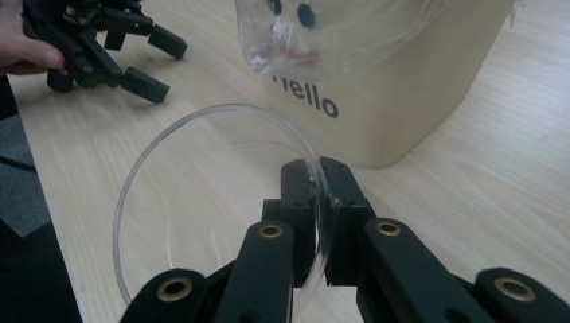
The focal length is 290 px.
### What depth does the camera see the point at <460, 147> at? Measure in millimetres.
220

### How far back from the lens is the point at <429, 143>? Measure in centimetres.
22.6

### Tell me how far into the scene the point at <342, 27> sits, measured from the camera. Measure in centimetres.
14.0

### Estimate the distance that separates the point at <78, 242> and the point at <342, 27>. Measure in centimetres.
22.3

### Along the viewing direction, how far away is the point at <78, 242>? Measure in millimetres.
206

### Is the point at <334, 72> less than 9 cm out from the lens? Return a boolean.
False

